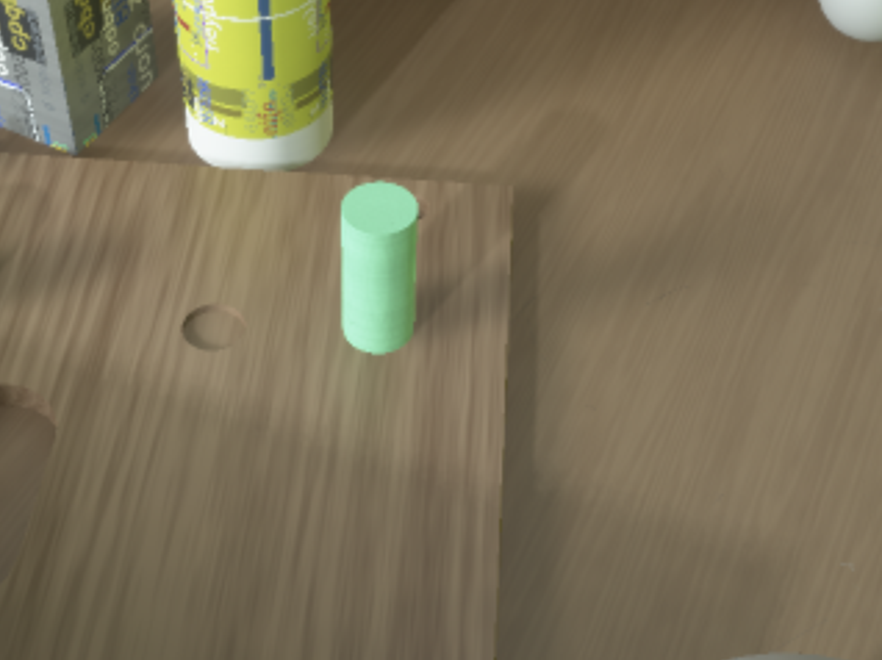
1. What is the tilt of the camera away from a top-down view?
42 deg
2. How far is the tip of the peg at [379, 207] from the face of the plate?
4.5 cm
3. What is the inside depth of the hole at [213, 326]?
0.3 cm
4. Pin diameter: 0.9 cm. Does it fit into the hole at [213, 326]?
yes
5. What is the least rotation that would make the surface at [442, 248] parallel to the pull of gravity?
90 deg
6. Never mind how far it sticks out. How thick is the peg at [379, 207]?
2.0 cm
